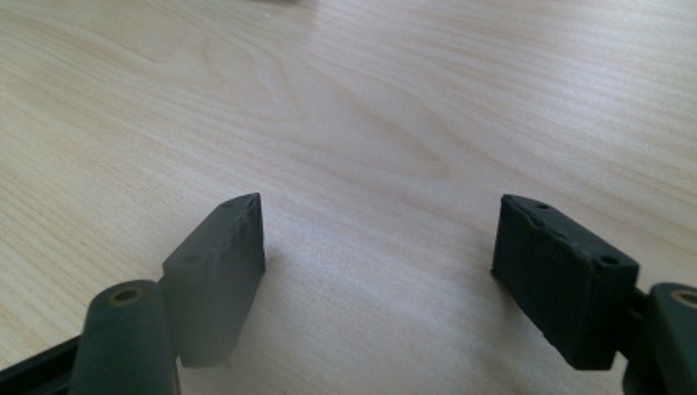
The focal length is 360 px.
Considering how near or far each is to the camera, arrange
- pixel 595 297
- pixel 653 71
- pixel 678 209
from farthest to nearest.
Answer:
pixel 653 71, pixel 678 209, pixel 595 297

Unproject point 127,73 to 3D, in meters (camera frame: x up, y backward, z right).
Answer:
(0.052, -0.148, -0.092)

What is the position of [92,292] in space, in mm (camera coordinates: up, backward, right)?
(-28, -103, -74)

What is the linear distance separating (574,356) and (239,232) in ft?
0.229

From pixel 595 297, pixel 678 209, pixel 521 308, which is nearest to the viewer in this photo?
pixel 595 297

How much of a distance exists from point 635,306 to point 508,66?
11.3 centimetres

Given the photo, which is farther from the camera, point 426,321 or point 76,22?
point 76,22

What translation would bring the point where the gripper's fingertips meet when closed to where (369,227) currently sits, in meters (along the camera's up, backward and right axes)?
(-0.003, 0.000, -0.002)

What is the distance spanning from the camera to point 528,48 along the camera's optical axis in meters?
0.154

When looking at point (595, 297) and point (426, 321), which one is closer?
point (595, 297)

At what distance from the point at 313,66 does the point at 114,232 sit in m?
0.096

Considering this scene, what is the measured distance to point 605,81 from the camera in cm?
14.4

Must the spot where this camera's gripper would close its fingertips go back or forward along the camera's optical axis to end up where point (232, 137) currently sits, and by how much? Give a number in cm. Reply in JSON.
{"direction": "forward", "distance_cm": 1.9}

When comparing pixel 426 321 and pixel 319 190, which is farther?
pixel 319 190

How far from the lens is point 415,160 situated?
125mm

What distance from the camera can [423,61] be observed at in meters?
0.150

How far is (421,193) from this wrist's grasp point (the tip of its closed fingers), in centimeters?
1.9

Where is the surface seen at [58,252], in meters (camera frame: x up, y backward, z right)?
(-0.017, -0.110, -0.090)

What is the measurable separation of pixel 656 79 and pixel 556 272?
0.420ft

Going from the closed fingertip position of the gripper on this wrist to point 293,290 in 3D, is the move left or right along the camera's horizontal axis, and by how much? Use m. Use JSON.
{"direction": "left", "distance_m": 0.025}

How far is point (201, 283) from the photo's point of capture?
0.061 meters

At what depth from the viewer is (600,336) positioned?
0.214ft

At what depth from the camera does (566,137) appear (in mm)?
130

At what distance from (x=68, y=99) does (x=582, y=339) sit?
0.605 ft

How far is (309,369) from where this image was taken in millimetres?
93

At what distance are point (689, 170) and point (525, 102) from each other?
0.058m

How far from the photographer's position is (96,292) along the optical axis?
4.07 inches
